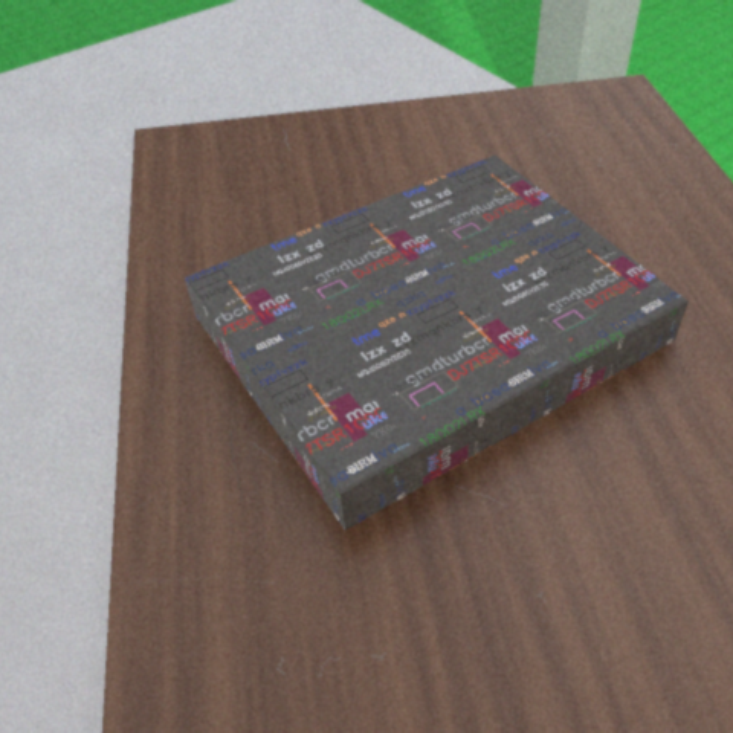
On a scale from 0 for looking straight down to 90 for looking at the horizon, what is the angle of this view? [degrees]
42

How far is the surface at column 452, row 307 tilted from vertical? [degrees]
90

